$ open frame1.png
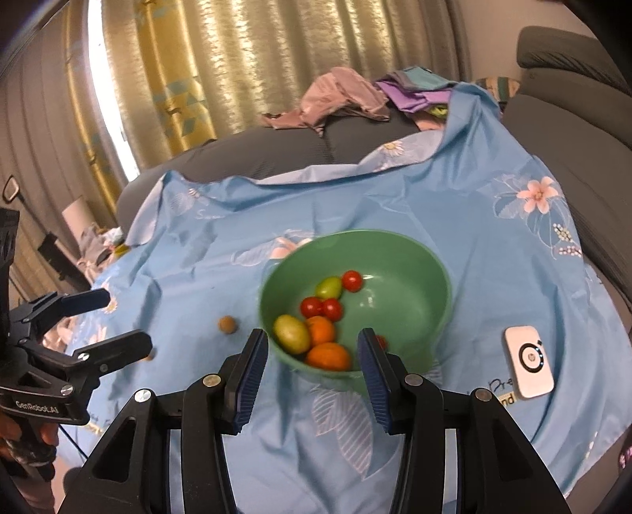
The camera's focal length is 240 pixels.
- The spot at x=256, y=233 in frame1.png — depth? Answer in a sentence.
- The depth is 0.517 m.
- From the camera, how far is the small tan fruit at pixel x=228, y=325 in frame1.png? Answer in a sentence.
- The small tan fruit at pixel x=228, y=325 in frame1.png sits about 0.317 m away.
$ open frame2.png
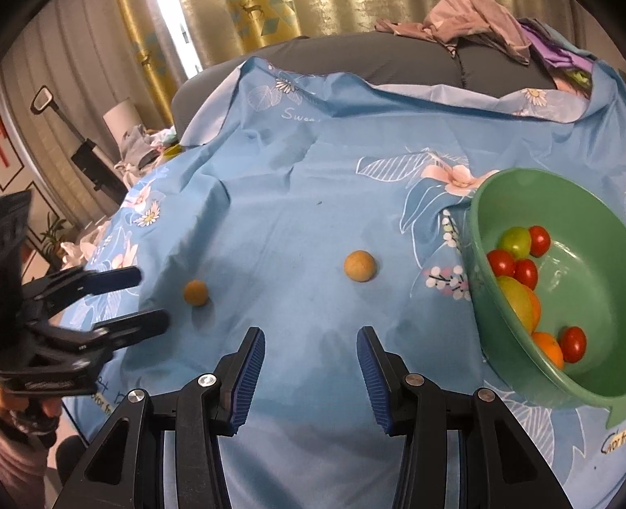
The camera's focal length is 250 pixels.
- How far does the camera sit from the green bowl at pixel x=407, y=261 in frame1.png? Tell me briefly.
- 0.291 m.
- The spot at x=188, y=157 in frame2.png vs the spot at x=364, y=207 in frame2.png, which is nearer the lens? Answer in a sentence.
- The spot at x=364, y=207 in frame2.png is the nearer one.
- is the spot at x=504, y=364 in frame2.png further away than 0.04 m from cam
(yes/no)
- yes
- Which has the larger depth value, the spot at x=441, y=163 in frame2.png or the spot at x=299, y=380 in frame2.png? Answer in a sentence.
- The more distant is the spot at x=441, y=163 in frame2.png.
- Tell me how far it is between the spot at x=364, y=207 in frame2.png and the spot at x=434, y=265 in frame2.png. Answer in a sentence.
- The distance is about 0.114 m.
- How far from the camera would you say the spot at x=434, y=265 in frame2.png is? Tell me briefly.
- Roughly 0.175 m.
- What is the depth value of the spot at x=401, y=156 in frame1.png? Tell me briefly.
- 0.541 m from the camera.
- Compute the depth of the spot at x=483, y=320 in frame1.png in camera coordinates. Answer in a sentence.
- The camera is 0.256 m from the spot at x=483, y=320 in frame1.png.
